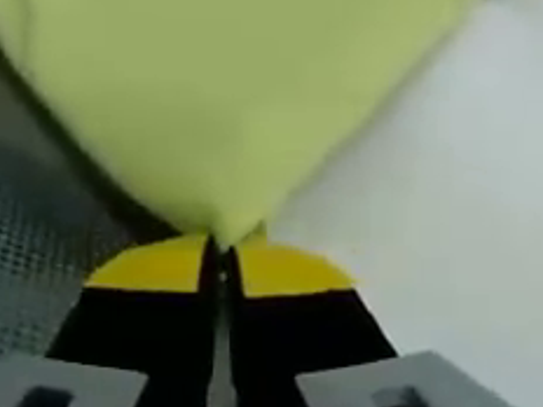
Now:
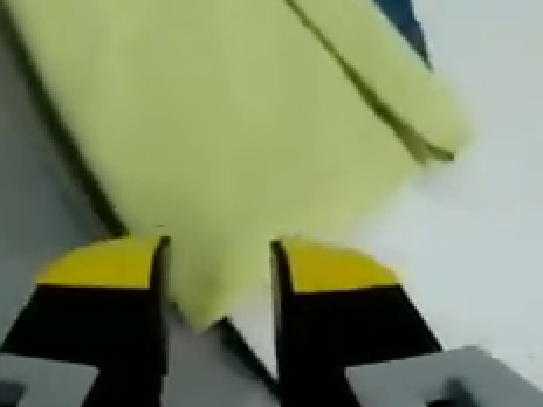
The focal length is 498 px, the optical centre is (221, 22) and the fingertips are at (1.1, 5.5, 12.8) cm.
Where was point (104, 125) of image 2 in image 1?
[54, 46]
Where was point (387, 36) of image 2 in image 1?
out of view
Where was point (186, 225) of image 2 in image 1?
[178, 136]
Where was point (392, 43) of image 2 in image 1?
out of view
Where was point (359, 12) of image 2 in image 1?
out of view
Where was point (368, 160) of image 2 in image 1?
out of view
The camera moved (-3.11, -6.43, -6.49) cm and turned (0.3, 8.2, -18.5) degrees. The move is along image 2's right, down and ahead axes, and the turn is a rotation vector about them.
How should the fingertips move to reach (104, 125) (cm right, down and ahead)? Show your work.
Same point in image 1: (54, 46)
Lens distortion: small
With the camera's turn undone = (54, 46) rotated by (-0.3, -8.2, 18.5) degrees = (-28, -19)
Parallax in y = -19 - 125 = -144 px
Pixels from centre = -19 - 22 = -41 px
Depth = (focal length * move down - pixels from centre * move ahead) / parallax = (498 * (-6.43) - (-41) * (-6.49)) / (-144) = (-3202.14 - 266.09) / (-144) = -3468.23 / (-144) = 24.1 cm
Right of the camera ≈ -5.9 cm
Down from the camera ≈ 5.2 cm
From the fingertips = (right, down, depth) - fingertips = (-5.9, 5.2, 24.1) - (1.1, 5.5, 12.8) = (-7.0, -0.3, 11.3) cm
Between the fingers? no
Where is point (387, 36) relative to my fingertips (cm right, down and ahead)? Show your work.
Same point in image 1: out of view, so can't triangulate
Depth ≈ 26.3 cm
Right of the camera ≈ 9.1 cm
Down from the camera ≈ 0.8 cm
From the fingertips = (right, down, depth) - fingertips = (9.1, 0.8, 26.3) - (1.1, 5.5, 12.8) = (8.0, -4.7, 13.5) cm
Between the fingers? no
